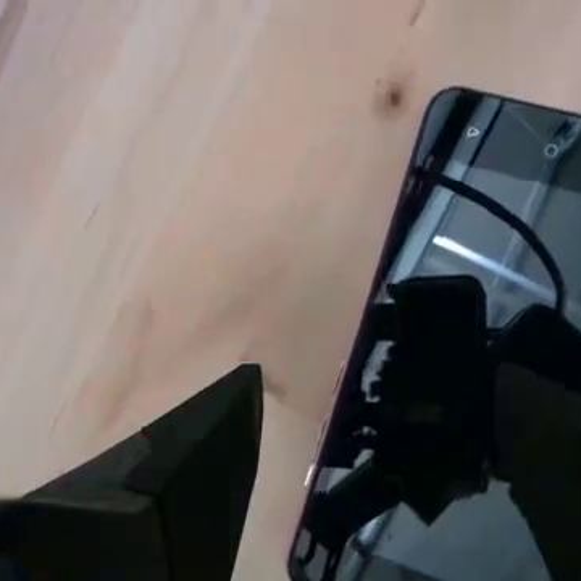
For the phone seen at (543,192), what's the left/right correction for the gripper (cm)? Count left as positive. -4.6
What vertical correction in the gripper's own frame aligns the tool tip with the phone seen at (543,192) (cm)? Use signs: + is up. 3.3
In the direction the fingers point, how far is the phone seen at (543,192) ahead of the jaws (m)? 0.047
